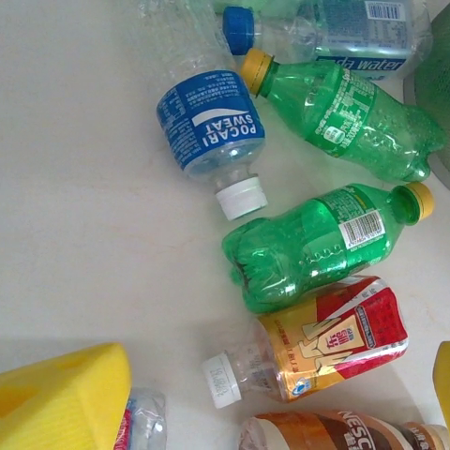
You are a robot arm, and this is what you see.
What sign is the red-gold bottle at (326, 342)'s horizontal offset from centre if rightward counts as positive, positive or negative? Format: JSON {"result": "positive"}
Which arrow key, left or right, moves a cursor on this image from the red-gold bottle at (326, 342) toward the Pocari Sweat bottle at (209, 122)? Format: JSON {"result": "left"}
